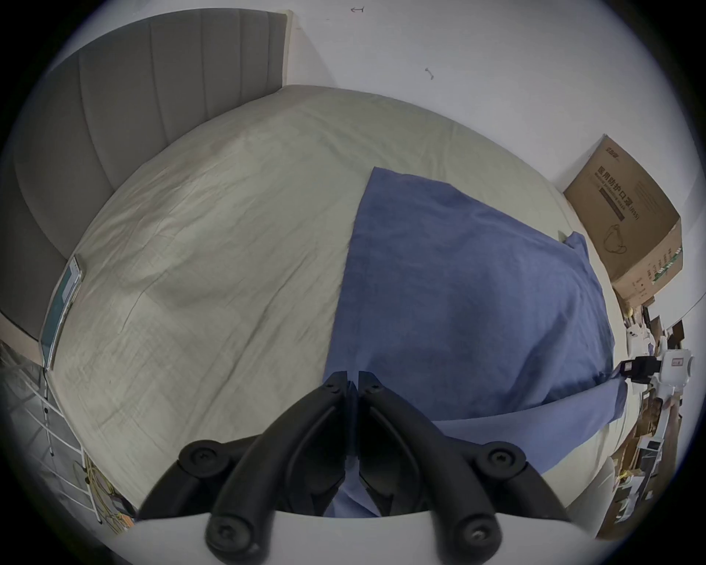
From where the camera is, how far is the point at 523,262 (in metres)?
0.23

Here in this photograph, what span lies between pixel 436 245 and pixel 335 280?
11.6 centimetres

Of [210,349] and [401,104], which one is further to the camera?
[401,104]

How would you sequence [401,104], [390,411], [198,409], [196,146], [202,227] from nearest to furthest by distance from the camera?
[390,411] < [198,409] < [202,227] < [196,146] < [401,104]

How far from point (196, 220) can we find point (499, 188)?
53.4cm

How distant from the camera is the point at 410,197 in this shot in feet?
0.79

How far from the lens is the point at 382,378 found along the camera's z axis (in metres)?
0.14

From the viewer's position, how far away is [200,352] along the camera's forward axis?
0.407ft

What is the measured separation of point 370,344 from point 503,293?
0.550ft

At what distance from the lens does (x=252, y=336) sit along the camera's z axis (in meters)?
0.14

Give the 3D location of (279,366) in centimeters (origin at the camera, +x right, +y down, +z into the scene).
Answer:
(-5.2, 5.8, 13.3)

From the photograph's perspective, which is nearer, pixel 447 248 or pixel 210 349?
pixel 210 349

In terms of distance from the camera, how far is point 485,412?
0.13 metres

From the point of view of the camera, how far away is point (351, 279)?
0.17m

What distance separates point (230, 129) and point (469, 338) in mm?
529

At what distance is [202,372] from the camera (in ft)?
0.39

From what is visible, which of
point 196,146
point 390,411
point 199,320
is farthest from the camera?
point 196,146

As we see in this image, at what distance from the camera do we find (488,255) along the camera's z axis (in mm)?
219

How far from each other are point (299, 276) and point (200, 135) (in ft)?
1.40

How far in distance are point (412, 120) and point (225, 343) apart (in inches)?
25.90

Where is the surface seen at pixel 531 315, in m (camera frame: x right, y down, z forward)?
(0.215, 0.039, 0.191)

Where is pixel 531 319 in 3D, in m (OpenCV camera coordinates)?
(0.213, 0.043, 0.188)

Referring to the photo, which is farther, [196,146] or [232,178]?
[196,146]
